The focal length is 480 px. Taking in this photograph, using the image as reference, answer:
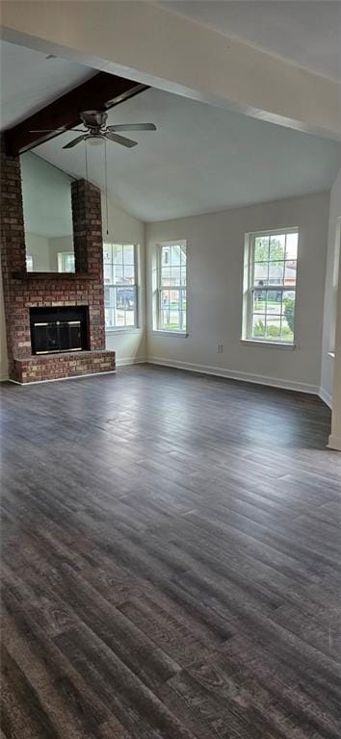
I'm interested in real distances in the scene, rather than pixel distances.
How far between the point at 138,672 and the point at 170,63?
276 centimetres

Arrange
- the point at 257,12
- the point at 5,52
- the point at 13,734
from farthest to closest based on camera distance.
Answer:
the point at 5,52
the point at 257,12
the point at 13,734

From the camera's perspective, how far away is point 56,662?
179cm

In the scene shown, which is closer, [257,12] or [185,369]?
[257,12]

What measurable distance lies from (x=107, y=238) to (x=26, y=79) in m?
3.55

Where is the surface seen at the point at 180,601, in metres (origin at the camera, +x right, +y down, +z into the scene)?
(0.04, 1.02, 2.13)

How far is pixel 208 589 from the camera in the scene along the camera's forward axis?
2213 millimetres

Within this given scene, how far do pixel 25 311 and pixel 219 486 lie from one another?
4.72 metres

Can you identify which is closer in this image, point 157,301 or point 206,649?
point 206,649

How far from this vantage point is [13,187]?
6.78 meters

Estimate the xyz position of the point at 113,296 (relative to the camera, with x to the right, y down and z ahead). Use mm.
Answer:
(-997, -1265, 8422)

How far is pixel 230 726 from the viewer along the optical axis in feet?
4.98

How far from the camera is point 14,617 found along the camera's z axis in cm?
203

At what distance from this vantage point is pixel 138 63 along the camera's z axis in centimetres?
236

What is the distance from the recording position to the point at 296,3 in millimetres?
2332

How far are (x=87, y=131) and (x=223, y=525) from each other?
4.03 m

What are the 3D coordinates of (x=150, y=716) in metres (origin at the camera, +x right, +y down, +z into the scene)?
(-0.06, 1.12, 1.56)

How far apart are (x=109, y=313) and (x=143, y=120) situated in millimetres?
3559

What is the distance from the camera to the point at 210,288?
745cm

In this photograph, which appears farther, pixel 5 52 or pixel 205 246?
pixel 205 246

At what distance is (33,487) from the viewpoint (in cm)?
335

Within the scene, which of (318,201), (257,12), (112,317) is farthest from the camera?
(112,317)

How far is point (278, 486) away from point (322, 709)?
1.80m
